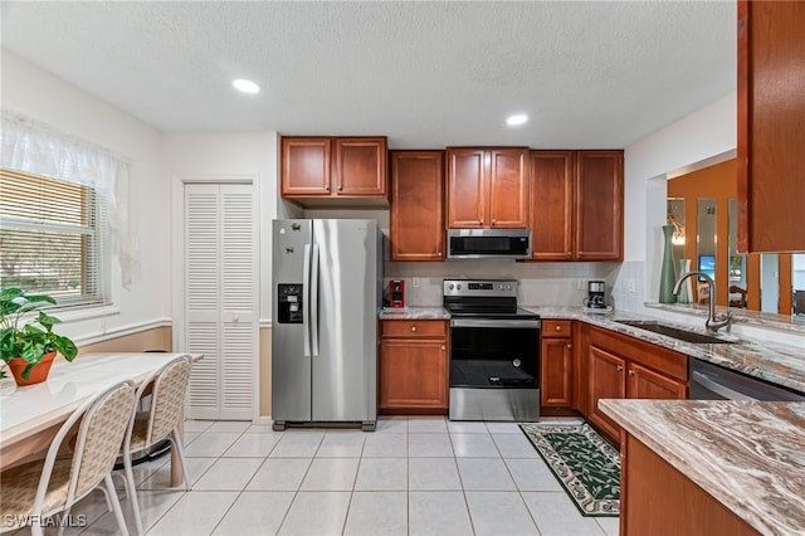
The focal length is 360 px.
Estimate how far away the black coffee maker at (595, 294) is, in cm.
358.2
